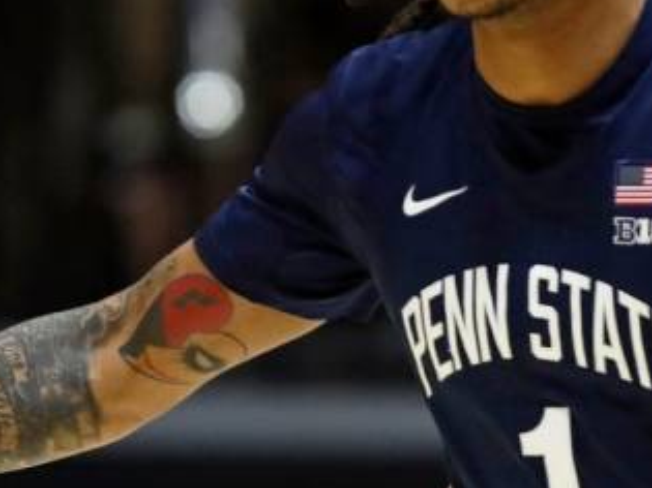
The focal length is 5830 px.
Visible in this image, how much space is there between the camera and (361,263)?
914 cm

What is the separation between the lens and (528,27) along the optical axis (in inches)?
329

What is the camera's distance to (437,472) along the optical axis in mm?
14806

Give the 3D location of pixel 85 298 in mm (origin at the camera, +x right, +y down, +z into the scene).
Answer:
(-662, 151, 16079)

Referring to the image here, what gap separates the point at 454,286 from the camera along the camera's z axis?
28.0 feet

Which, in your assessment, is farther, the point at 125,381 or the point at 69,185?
the point at 69,185

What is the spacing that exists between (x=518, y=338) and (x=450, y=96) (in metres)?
0.57

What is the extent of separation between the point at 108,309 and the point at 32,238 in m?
6.91

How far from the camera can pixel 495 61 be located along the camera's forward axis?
8522 mm

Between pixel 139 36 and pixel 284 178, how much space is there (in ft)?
23.9

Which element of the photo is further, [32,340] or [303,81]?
[303,81]

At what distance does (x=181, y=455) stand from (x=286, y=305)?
583cm

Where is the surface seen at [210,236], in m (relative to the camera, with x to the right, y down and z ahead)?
(-0.18, -0.01, 9.27)

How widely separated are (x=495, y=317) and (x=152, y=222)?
24.7 ft

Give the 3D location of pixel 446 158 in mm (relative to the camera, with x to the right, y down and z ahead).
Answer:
(179, -128, 8687)

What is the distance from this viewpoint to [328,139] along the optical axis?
29.5 feet

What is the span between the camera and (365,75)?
9006 mm

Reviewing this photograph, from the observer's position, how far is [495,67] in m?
8.54

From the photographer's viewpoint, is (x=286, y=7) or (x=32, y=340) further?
(x=286, y=7)

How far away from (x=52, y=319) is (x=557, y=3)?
1464mm

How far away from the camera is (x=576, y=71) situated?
8413mm
